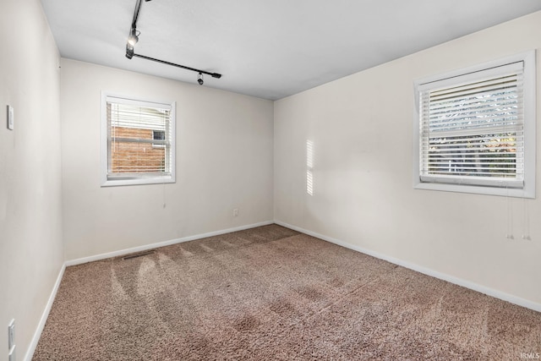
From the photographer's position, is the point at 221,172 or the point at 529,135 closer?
the point at 529,135

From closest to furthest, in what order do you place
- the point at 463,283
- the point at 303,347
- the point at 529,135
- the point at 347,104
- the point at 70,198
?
the point at 303,347 → the point at 529,135 → the point at 463,283 → the point at 70,198 → the point at 347,104

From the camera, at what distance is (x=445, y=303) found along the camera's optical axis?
219cm

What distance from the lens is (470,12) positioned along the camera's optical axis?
2.04 metres

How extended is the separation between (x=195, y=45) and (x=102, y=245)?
2.74 metres

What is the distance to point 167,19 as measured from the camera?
2148mm

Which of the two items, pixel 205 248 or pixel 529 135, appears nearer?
pixel 529 135

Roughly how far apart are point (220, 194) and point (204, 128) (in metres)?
1.12

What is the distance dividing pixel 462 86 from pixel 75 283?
4.46m

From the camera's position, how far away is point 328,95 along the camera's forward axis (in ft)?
12.5

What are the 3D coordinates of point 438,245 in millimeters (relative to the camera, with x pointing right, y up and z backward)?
(1818, -705, -2666)

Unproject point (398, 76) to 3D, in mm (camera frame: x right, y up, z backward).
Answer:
(1528, 1241, -2936)

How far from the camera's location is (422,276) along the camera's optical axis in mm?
2723

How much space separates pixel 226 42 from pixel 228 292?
254 cm

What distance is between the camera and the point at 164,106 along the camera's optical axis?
3611 millimetres

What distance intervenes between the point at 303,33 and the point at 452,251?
2.68 meters

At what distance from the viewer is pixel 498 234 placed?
227cm

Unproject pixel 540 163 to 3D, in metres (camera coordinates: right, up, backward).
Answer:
(2.25, 0.14, -2.05)

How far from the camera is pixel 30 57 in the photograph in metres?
1.73

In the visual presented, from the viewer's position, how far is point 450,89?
8.49 ft

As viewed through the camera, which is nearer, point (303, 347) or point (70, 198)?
point (303, 347)

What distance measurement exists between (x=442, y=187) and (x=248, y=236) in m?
2.84

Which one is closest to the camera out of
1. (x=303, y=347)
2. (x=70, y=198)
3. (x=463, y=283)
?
(x=303, y=347)
